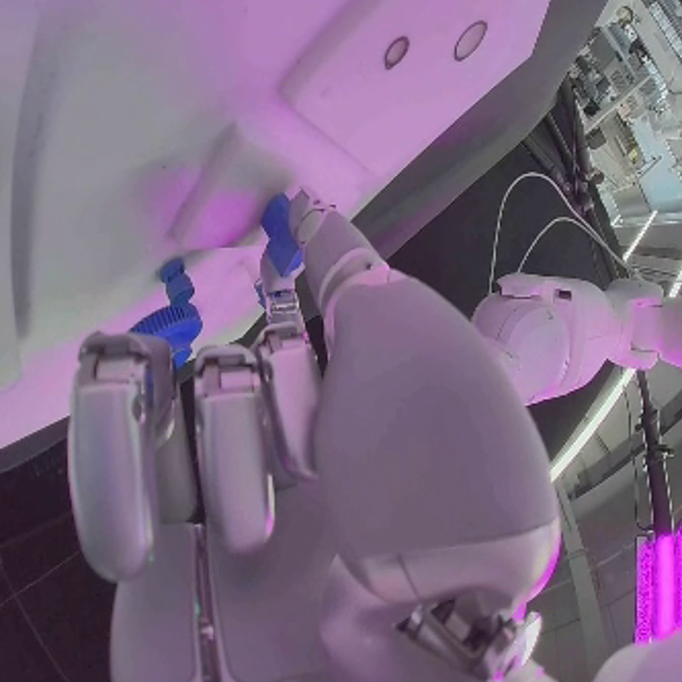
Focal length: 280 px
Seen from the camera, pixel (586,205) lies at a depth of 45 cm.
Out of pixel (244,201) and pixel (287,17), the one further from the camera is pixel (244,201).
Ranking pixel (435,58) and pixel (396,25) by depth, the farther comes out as pixel (435,58).
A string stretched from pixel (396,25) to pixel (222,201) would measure 9 cm.
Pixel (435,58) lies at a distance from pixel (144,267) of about 16 cm.
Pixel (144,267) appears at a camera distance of 11 cm.
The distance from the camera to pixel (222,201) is 10 cm.
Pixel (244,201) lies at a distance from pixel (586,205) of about 71 cm.
